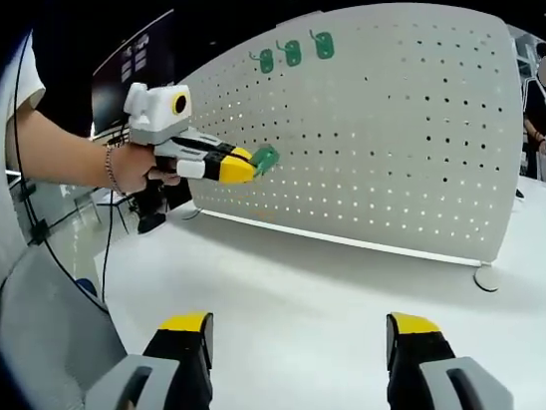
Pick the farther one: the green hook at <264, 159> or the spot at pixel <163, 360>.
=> My answer is the green hook at <264, 159>.
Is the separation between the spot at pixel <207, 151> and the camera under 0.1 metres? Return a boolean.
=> false
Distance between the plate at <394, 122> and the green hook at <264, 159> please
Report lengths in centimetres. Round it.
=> The distance is about 17 centimetres.
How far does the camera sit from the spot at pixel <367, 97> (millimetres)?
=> 229 millimetres from the camera.
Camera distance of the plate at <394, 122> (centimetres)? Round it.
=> Maybe 22 centimetres.
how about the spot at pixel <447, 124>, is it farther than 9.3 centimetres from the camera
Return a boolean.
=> true
